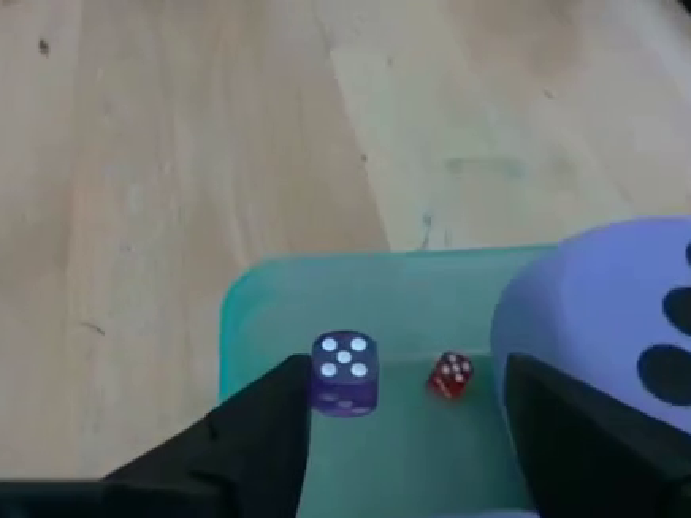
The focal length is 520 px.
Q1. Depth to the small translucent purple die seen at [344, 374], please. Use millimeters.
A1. about 100 millimeters

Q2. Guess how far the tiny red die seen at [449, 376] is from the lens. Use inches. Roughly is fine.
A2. about 8 inches

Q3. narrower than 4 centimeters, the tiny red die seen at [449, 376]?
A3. yes

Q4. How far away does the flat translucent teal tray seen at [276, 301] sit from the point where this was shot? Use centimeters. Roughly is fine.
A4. about 21 centimeters

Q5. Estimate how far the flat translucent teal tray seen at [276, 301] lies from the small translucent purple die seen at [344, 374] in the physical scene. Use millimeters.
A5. about 117 millimeters

